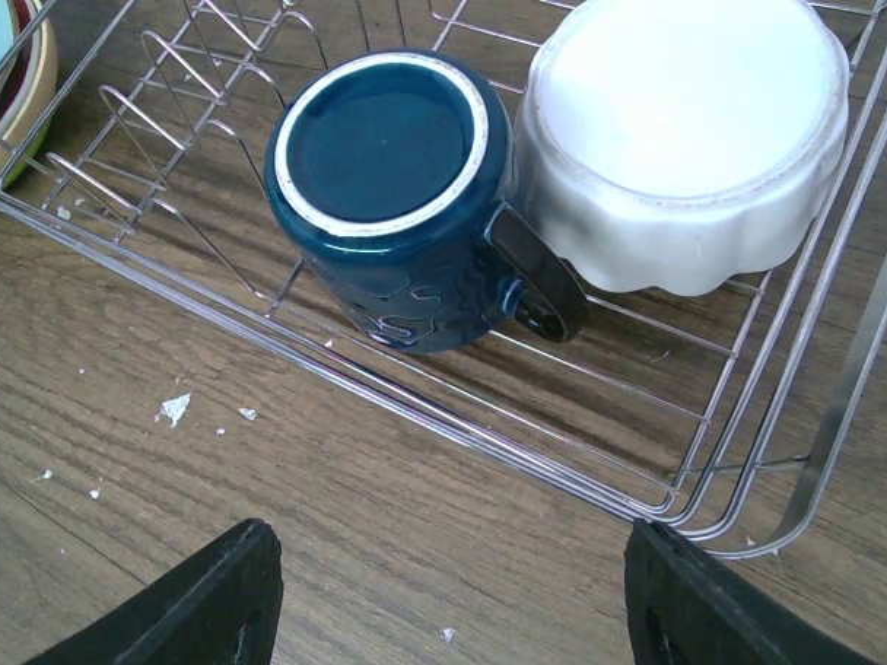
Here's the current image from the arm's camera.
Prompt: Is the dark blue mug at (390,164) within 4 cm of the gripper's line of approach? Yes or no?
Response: No.

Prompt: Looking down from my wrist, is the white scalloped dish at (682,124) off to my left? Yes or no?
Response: No.

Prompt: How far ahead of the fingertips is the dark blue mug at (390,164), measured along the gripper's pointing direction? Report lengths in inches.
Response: About 4.6 in.

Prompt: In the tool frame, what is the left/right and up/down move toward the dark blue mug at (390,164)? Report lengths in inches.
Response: 0.8 in to the left, then 1.9 in up.

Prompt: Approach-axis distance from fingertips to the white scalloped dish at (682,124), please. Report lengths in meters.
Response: About 0.153 m.

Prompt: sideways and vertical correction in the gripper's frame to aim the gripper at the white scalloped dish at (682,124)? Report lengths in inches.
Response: 3.3 in to the right, then 2.3 in up.

